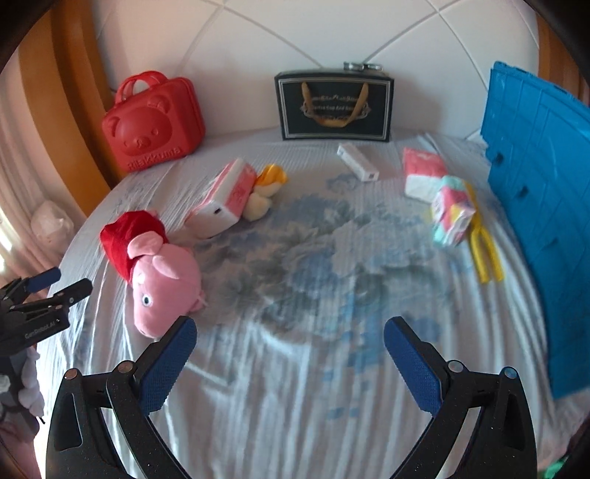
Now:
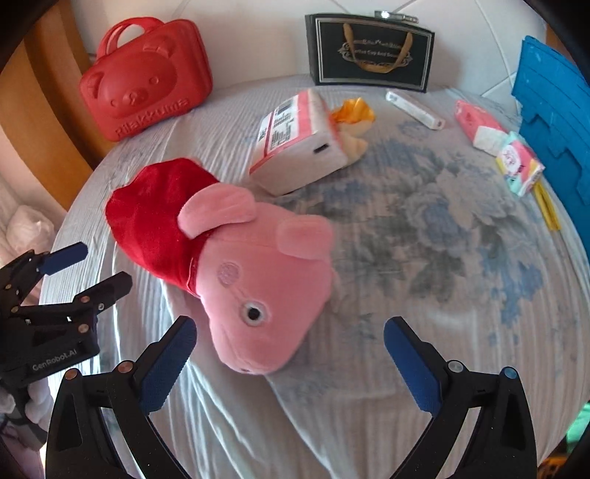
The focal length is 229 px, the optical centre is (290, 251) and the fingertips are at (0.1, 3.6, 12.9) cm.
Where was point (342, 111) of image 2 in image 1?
[261, 175]
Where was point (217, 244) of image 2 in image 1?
[139, 264]
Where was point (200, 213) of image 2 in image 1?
[134, 247]
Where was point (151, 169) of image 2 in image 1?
[125, 216]
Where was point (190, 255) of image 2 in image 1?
[130, 268]
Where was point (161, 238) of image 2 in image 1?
[120, 256]
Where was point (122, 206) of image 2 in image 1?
[108, 235]
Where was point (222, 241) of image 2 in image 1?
[142, 263]
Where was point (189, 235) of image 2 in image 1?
[130, 257]
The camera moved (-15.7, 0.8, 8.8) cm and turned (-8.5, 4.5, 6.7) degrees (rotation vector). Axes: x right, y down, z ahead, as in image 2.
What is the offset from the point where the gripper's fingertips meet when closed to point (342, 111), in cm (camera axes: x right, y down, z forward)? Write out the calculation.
In image 1: (261, 175)
Lens distortion: too large to triangulate
Depth ~ 24.2 cm
Right of the camera ~ 6.4 cm
Down from the camera ~ -17.6 cm
Offset = (right, down, depth) - fingertips = (6.4, -17.6, 24.2) - (0.1, 3.6, 12.9) = (6.3, -21.2, 11.3) cm
Is that point where the fingertips would close? no
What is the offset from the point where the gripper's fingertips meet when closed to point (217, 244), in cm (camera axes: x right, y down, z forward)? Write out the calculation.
In image 1: (139, 264)
Lens distortion: too large to triangulate
Depth ~ 13.2 cm
Right of the camera ~ -4.4 cm
Down from the camera ~ -0.4 cm
Offset = (right, down, depth) - fingertips = (-4.4, -0.4, 13.2) - (0.1, 3.6, 12.9) = (-4.5, -4.0, 0.3) cm
Is that point where the fingertips would close? no
